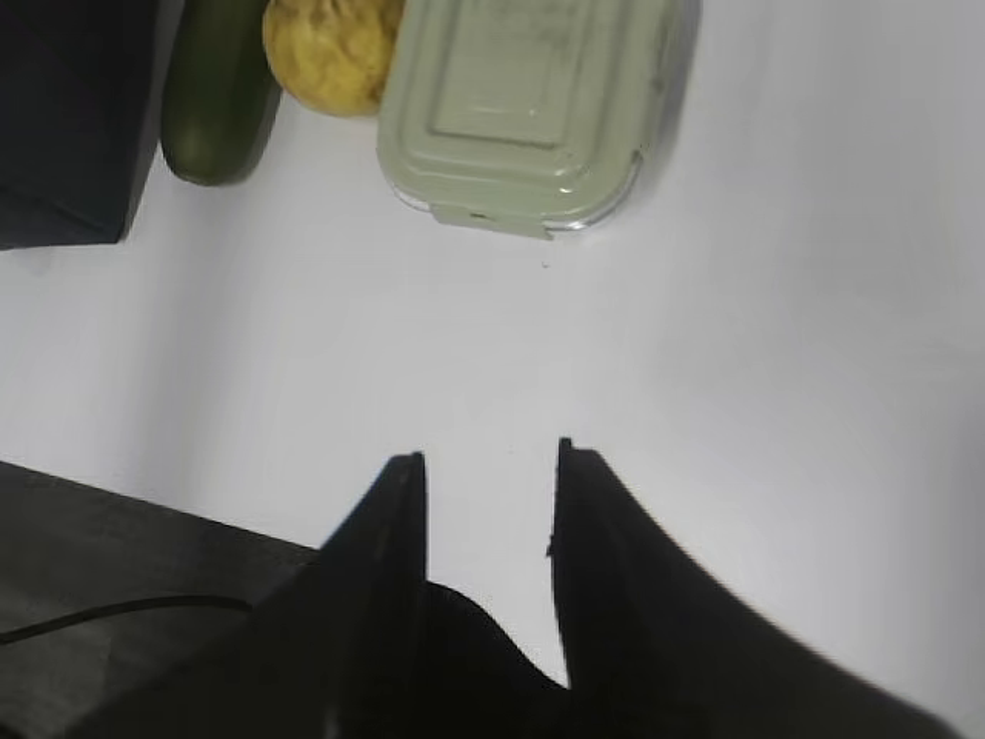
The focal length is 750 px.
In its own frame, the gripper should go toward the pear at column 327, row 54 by six centimetres left and five centimetres up.
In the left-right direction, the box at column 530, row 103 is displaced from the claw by two centimetres right.
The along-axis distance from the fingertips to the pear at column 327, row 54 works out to twenty-three centimetres.
